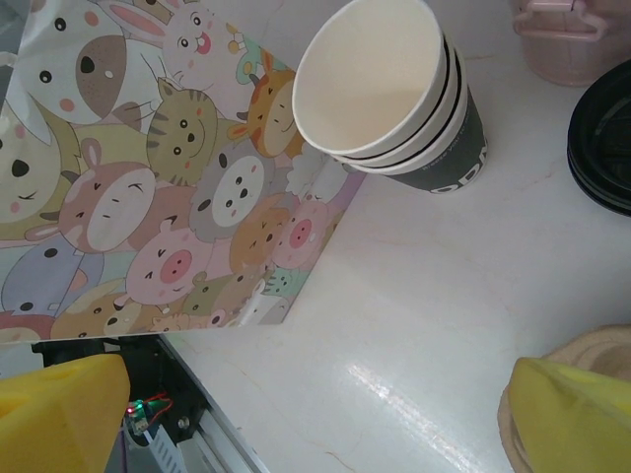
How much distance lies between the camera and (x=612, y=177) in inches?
8.22

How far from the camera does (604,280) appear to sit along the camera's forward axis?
0.789 feet

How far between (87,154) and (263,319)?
0.755 feet

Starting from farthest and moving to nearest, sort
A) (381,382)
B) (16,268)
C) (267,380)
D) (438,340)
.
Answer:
(267,380) → (381,382) → (438,340) → (16,268)

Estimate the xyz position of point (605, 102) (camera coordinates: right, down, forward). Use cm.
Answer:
(17.1, -7.8, 22.5)

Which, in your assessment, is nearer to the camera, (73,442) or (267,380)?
(73,442)

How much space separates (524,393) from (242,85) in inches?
7.94

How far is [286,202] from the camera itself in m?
0.299

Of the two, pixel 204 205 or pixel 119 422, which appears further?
pixel 204 205

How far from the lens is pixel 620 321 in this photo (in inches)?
9.17

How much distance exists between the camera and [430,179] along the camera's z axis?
0.831 ft

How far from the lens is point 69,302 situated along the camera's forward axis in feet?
0.692

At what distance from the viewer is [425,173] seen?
23.9 cm

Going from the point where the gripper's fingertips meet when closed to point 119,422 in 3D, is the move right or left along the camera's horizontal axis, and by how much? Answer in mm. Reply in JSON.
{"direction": "left", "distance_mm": 48}

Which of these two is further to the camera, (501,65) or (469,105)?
(501,65)

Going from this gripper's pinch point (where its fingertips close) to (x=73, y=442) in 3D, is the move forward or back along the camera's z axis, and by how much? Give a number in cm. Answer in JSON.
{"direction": "back", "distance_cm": 1.8}

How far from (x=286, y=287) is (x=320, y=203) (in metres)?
0.087

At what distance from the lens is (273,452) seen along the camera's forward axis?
0.377 m

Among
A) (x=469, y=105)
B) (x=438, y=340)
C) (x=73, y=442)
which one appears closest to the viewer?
(x=73, y=442)

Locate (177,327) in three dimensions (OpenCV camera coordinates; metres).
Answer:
(-0.102, 0.069, 0.290)

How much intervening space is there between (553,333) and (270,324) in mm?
253

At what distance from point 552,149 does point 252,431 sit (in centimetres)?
37.1

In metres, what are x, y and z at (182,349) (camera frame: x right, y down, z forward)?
(-0.164, 0.142, 0.484)

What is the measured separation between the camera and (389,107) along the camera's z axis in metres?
0.262

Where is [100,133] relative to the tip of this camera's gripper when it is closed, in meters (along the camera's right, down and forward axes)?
(-0.099, -0.080, 0.081)

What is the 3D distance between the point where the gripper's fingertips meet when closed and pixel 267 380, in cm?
32.4

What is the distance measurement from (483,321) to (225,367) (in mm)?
284
